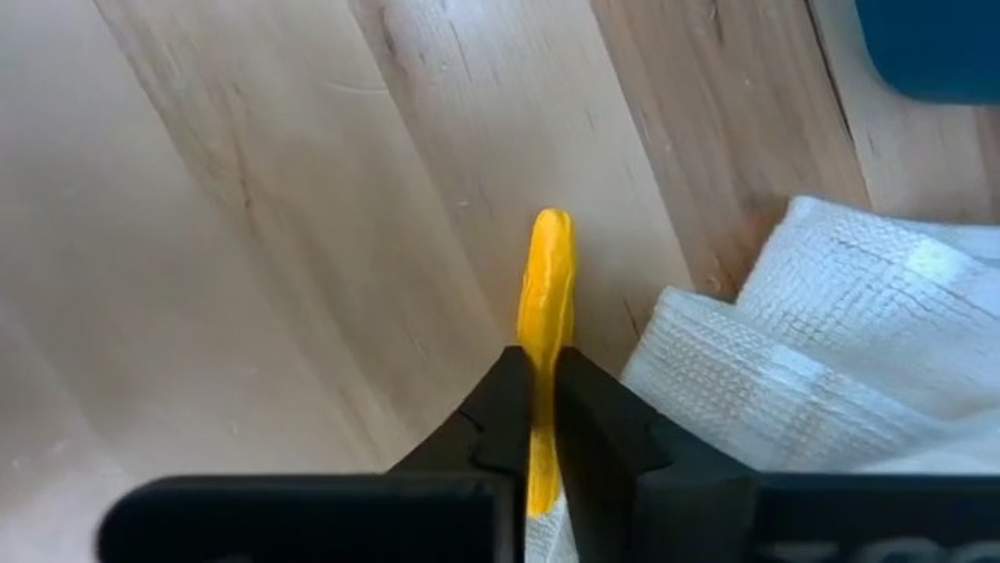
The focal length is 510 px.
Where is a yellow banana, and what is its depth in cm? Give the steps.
Position in the image: (550, 271)
Endpoints: (535, 516), (551, 210)
Apparent size = √((551 − 535)² + (516 − 210)²) = 306 px
Actual size ≈ 6.4 cm
Depth = focal length × actual size ÷ apparent size = 510 × 6.4 ÷ 306 = 10.7 cm
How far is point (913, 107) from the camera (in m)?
0.110
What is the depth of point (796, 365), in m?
0.076
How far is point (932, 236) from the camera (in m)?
0.083
